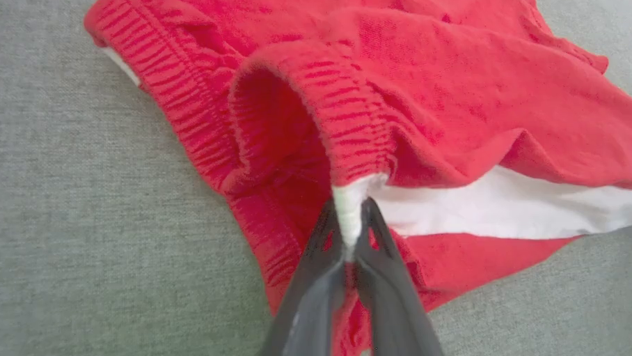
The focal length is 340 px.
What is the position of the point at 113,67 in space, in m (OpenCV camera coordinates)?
(-0.077, -0.042, 0.134)

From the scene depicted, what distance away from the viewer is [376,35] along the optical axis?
0.144 m

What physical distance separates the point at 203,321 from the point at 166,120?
0.075 metres

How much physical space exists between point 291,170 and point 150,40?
6.5 centimetres

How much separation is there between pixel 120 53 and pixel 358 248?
103 millimetres

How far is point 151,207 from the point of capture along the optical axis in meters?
0.121

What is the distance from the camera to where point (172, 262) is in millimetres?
117

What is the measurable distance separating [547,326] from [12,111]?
0.805 feet

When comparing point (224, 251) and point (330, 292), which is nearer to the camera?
point (330, 292)

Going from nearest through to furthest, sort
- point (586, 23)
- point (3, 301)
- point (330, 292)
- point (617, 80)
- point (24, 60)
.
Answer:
point (330, 292)
point (3, 301)
point (24, 60)
point (617, 80)
point (586, 23)

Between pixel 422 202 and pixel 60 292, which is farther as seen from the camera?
pixel 422 202

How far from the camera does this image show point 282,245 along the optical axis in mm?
125

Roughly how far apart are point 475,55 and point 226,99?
4.94 inches

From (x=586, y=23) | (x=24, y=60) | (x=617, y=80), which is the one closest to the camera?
(x=24, y=60)

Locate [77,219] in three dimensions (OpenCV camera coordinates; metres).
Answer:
(-0.077, 0.013, 0.113)

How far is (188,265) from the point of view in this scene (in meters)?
0.119

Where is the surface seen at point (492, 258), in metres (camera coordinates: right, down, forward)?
(0.082, 0.037, 0.151)

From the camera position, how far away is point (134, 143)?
0.126 metres

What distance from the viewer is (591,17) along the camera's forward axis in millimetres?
302

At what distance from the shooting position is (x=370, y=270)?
7.5 centimetres

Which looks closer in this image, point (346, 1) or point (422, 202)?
point (422, 202)

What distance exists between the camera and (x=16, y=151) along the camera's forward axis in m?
0.114

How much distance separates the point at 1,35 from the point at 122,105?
0.162ft
